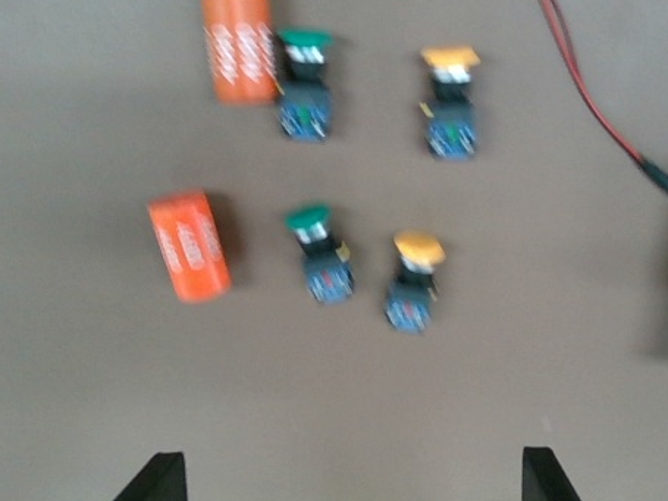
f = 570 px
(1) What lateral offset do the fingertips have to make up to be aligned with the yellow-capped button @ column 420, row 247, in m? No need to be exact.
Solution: 0.03 m to the right.
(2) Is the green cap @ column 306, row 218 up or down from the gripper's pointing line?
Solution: You'd move up.
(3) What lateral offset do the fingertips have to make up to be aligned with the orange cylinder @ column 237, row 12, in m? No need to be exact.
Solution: 0.10 m to the left.
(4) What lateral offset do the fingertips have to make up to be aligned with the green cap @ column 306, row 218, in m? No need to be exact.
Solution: 0.06 m to the left.
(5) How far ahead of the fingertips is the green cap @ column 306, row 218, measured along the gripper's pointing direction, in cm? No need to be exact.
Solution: 31 cm forward.
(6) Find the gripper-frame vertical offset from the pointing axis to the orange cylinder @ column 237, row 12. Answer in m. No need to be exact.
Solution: Move 0.20 m up.
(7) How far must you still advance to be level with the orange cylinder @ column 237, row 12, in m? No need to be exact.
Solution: Still 0.25 m.
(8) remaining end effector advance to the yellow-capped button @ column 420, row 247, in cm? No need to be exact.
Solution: That'd be 31 cm.
